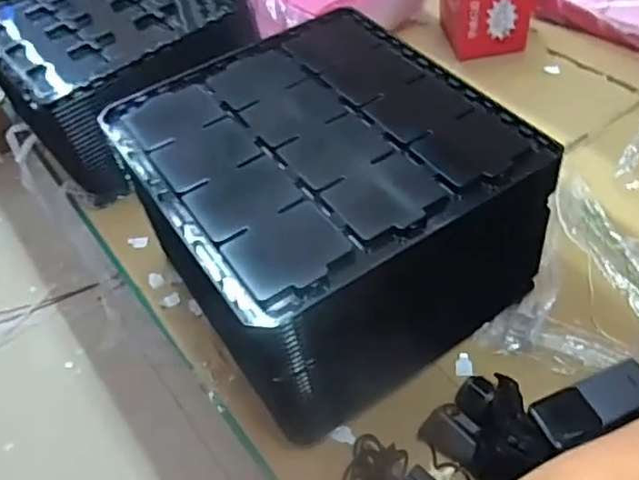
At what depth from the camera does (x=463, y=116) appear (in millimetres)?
632

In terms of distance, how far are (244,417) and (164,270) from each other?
0.858 ft

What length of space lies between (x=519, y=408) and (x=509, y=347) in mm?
87

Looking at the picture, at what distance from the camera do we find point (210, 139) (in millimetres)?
647

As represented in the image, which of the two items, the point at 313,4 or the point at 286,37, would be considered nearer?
the point at 286,37

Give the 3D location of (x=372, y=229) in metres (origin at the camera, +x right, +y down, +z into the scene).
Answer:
(0.047, -0.009, 0.545)

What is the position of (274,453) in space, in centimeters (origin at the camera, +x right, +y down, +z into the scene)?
(-4.7, 22.6, 65.4)

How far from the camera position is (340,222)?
0.551 m

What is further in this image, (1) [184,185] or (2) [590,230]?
(2) [590,230]

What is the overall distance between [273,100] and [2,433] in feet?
4.215

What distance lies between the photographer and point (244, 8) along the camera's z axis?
90.1 cm

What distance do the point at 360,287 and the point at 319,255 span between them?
4.4 cm

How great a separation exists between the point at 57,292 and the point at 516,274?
4.932 ft

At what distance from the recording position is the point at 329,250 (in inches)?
20.83

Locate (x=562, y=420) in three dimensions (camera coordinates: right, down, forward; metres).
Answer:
(0.237, 0.176, 0.587)

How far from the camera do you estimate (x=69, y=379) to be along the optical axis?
63.25 inches

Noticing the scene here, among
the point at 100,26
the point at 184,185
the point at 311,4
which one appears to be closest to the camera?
the point at 184,185

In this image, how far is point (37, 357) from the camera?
1.661 meters

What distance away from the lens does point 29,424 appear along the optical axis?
1557 mm

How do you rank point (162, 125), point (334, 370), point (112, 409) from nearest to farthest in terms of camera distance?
point (334, 370)
point (162, 125)
point (112, 409)

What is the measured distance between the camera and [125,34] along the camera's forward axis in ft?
2.986

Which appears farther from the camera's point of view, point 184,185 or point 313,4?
point 313,4

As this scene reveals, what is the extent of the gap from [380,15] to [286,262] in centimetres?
67.1
